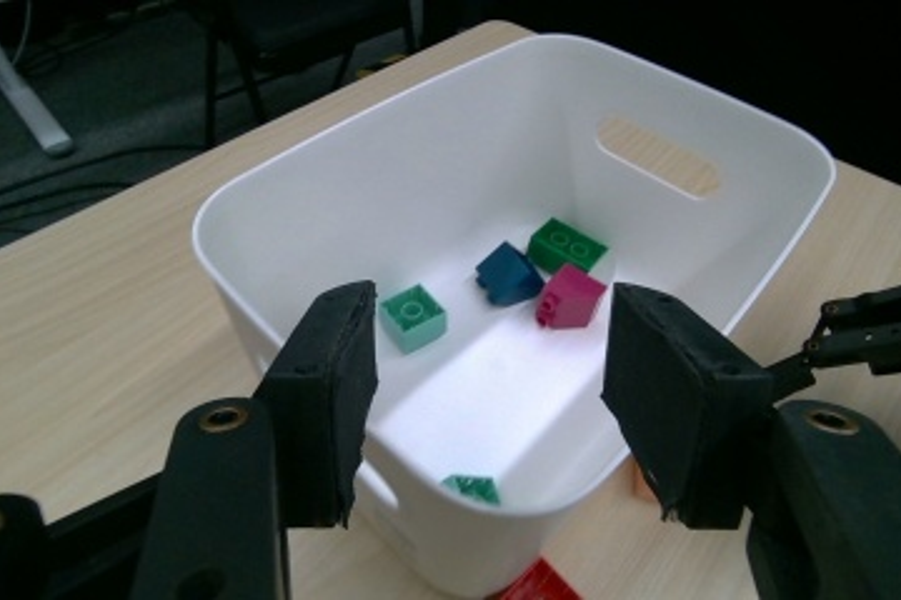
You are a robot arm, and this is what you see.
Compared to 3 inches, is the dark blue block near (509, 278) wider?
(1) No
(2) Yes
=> 1
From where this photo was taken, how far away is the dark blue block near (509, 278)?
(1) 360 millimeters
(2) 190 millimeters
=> 1
